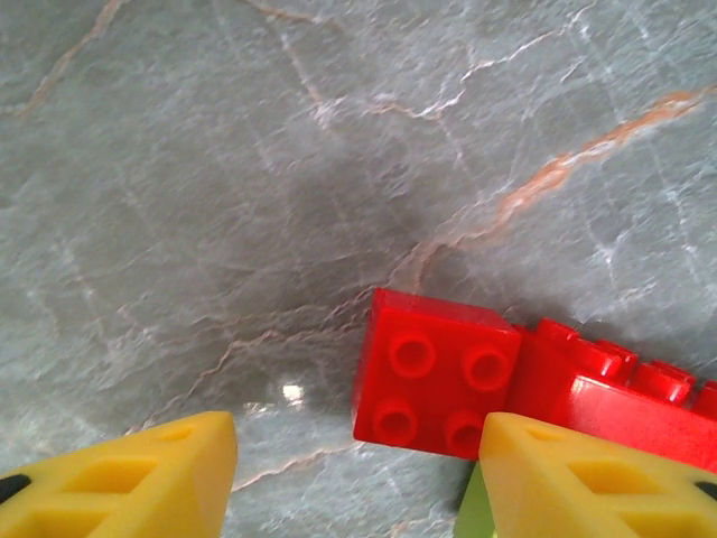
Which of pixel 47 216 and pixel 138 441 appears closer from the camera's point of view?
pixel 138 441

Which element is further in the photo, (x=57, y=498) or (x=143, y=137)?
(x=143, y=137)

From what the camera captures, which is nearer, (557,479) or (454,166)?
(557,479)

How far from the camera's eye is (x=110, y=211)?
0.351 feet

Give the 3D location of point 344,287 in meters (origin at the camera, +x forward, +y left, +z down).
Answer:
(0.112, 0.002, 0.004)

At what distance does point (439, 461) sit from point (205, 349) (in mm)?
70

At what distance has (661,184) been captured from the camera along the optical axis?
108 millimetres

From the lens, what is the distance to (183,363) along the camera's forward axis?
0.376 feet

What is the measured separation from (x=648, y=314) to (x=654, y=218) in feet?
0.083

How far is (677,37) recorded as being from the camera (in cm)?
10.2

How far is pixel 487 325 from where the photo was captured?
0.094 metres

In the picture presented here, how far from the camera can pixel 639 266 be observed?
0.112 m

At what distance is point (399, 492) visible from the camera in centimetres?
12.3

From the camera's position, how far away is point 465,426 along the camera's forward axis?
0.095 metres

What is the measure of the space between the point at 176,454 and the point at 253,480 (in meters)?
0.057

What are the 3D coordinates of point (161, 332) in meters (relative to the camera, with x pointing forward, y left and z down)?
(0.113, 0.049, 0.016)

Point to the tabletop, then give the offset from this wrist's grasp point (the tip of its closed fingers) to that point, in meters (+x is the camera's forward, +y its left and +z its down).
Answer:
[225,168], offset (0.012, 0.032, -0.059)

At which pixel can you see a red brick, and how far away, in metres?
(437, 376), 0.093 metres

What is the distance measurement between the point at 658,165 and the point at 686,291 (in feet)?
0.112
